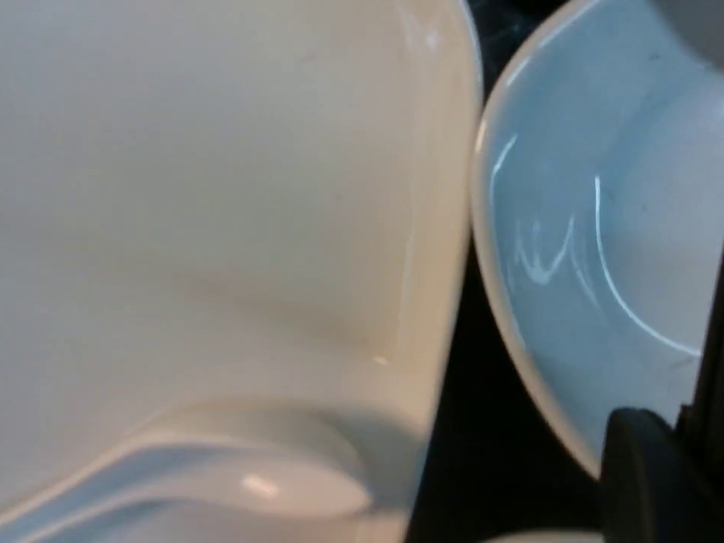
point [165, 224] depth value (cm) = 16.6
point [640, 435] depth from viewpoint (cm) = 9.0
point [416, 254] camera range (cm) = 16.2
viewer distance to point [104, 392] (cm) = 18.1
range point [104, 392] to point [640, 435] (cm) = 13.8
